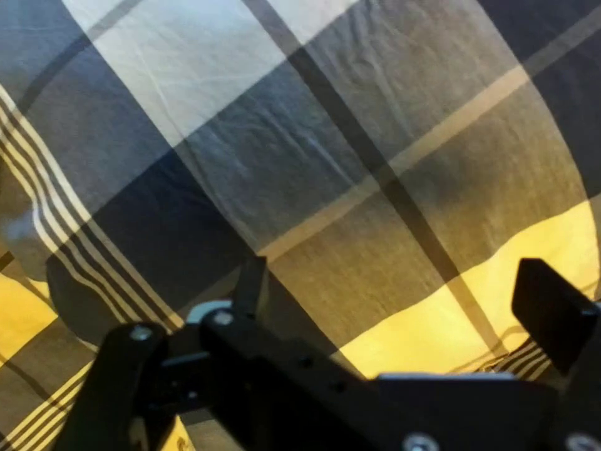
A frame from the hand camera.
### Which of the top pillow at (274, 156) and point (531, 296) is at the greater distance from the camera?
I think the top pillow at (274, 156).

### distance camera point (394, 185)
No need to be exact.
I'd say 23 centimeters.

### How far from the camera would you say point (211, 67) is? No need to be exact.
Approximately 23 centimeters.

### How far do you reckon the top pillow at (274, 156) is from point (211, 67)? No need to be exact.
I'd say 5 centimeters.

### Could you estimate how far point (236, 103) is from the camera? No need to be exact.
It's roughly 23 centimeters from the lens.

